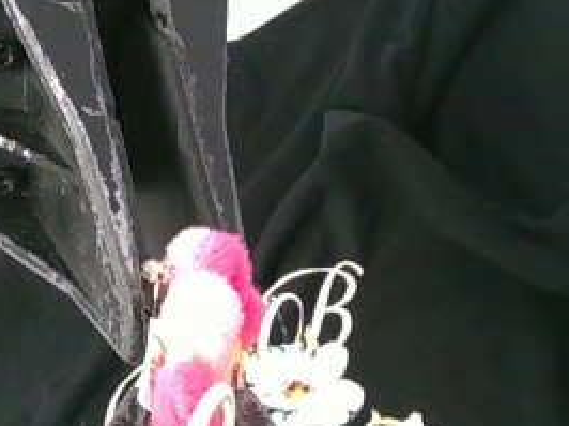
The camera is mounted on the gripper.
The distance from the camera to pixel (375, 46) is 401mm.
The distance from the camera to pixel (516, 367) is 302mm.
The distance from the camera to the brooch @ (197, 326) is 123mm.
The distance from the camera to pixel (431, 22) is 388mm.
